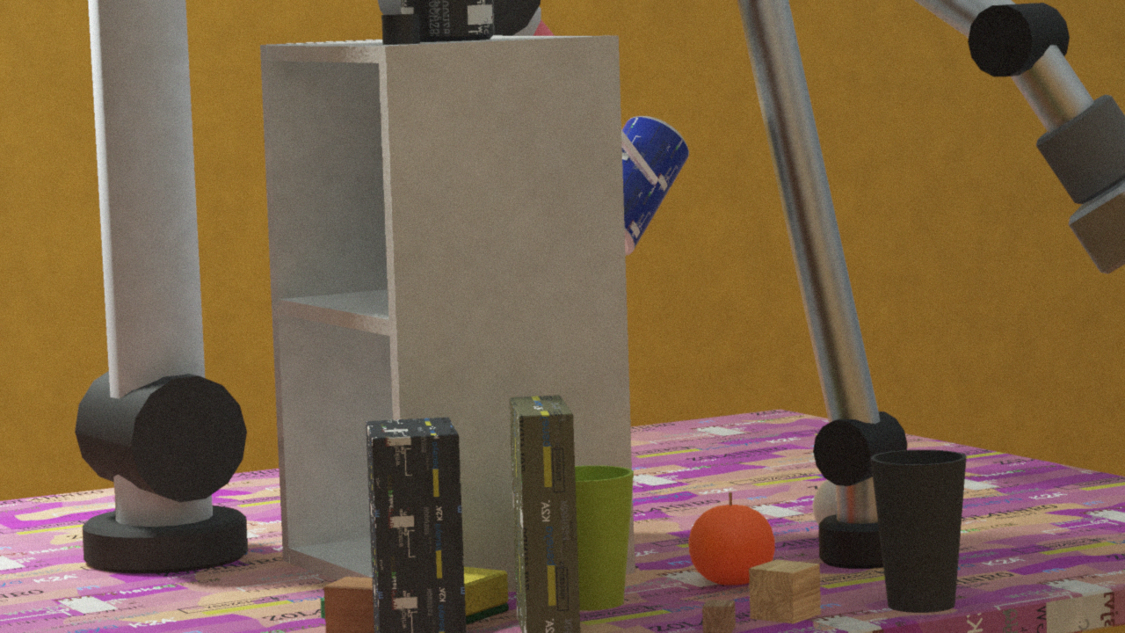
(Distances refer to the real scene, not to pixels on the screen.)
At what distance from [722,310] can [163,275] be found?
3224mm

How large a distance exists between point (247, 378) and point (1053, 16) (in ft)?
10.03

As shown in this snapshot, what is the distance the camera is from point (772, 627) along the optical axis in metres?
2.24

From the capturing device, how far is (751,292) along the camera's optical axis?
225.01 inches

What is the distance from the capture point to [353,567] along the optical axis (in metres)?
2.45

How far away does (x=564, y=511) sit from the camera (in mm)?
2187

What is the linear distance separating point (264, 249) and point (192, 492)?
2.65 m

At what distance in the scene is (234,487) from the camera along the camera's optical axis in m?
2.94

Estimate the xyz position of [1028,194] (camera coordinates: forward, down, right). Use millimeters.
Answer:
(6060, -242, 928)

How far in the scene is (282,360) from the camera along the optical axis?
253.0cm

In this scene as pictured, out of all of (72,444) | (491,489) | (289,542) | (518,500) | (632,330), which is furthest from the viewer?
(632,330)

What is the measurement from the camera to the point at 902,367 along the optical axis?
19.430 ft

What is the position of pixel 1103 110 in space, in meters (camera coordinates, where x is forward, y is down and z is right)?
(2.241, -0.152, 0.398)

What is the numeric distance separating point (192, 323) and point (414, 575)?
19.20 inches

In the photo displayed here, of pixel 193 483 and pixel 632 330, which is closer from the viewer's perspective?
pixel 193 483

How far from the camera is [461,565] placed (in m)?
2.14

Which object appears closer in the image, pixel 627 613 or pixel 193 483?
pixel 627 613
